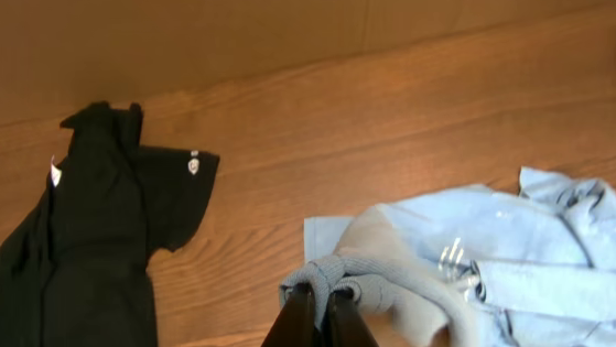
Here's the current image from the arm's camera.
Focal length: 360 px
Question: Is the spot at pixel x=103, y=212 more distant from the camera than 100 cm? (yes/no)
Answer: No.

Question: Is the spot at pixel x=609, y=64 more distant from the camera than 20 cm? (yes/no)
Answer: Yes.

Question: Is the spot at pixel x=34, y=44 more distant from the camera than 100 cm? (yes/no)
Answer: No.

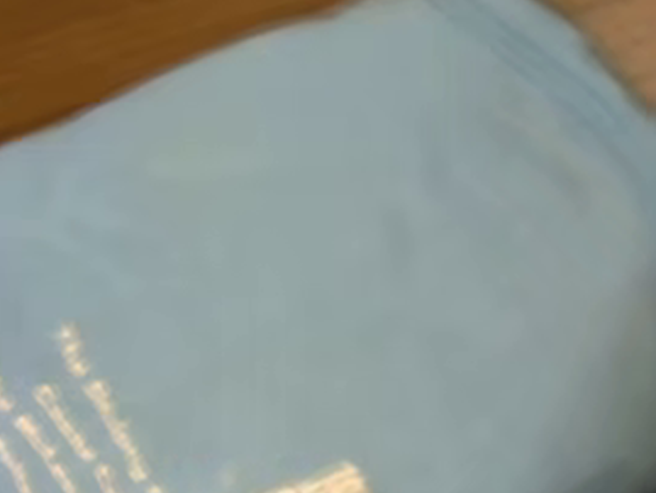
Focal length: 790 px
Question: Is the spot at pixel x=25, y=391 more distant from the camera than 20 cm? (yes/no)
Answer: Yes.

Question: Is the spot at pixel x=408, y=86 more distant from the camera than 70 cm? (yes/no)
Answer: No.

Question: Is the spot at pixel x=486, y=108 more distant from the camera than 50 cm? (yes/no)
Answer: No.

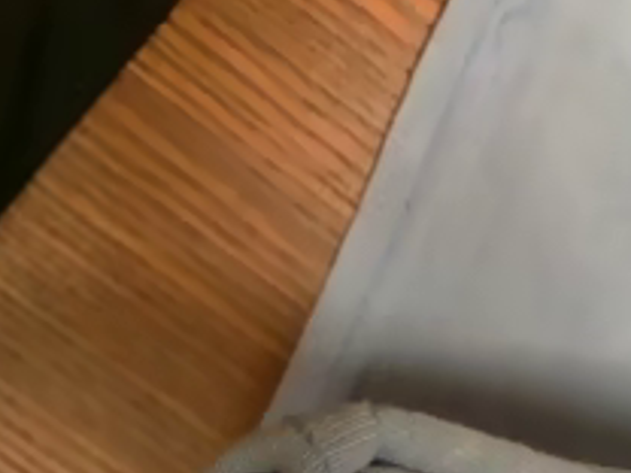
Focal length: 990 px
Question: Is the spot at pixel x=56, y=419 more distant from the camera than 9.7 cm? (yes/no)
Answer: Yes.

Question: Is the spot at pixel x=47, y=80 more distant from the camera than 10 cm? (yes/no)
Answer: Yes.

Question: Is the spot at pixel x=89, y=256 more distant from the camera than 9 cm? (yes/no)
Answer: Yes.

